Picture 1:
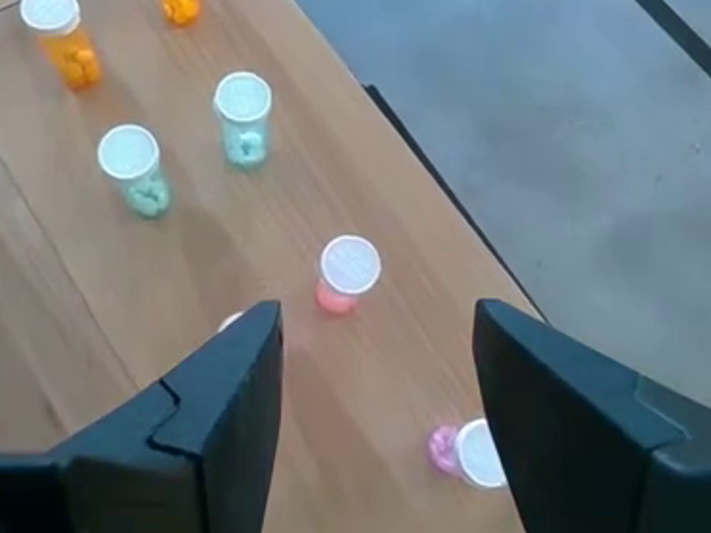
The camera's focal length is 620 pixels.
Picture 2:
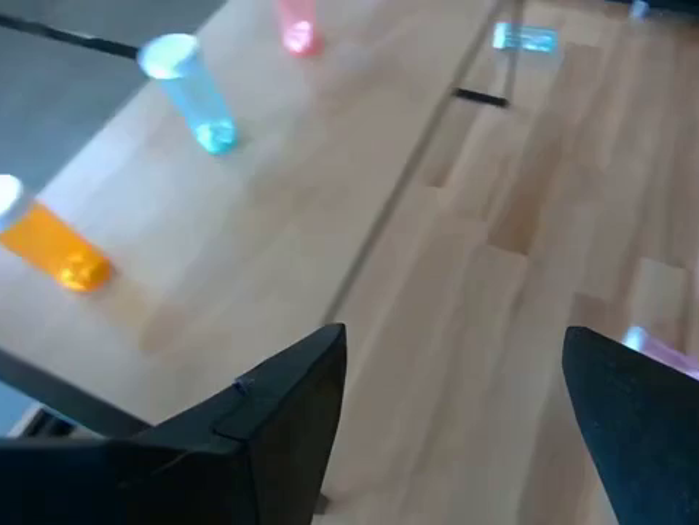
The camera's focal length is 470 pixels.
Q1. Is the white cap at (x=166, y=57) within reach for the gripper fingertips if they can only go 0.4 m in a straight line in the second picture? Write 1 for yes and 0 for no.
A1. 1

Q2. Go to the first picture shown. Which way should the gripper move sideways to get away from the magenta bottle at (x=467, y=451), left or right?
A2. left

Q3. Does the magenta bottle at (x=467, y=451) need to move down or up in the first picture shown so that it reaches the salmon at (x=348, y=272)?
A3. up

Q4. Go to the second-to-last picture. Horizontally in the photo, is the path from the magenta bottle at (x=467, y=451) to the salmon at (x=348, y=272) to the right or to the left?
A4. left

